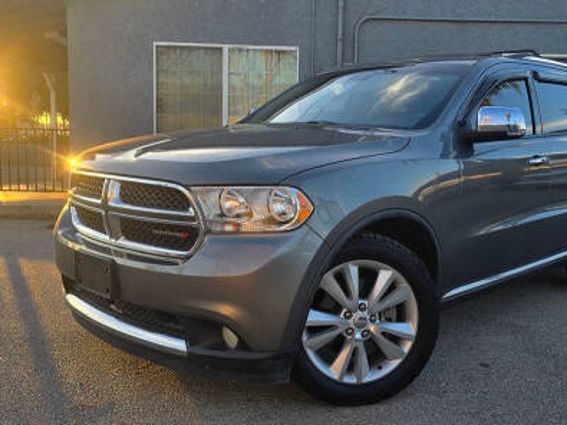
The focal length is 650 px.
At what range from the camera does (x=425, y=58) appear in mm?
4323

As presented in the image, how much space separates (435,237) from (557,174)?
4.82ft

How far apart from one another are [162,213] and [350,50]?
6.60 meters

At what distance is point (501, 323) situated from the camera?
429 cm

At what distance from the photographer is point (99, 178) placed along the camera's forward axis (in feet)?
10.4

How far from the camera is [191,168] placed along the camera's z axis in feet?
8.97

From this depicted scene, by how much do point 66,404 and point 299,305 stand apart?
1.26 metres

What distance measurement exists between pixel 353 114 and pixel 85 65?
241 inches

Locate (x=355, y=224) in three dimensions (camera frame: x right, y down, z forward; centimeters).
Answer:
(31, 5, 280)

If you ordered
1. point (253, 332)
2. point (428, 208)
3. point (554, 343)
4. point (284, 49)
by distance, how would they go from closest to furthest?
1. point (253, 332)
2. point (428, 208)
3. point (554, 343)
4. point (284, 49)

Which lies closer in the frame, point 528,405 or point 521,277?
point 528,405

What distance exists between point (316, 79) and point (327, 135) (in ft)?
4.75

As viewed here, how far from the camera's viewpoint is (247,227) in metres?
2.63

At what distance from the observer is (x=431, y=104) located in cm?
358

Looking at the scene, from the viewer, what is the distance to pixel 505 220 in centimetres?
373

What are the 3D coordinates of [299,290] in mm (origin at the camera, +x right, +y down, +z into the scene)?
(65, 317, 2631)

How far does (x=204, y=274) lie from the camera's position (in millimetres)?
2586

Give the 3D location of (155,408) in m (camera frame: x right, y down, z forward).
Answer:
(-0.58, 0.89, 3.00)

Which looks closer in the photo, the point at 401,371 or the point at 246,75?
the point at 401,371

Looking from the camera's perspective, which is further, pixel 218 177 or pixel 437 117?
pixel 437 117

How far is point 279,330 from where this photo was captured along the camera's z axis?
2.62 meters

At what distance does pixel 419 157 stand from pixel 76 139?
270 inches

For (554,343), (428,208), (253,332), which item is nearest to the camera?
(253,332)
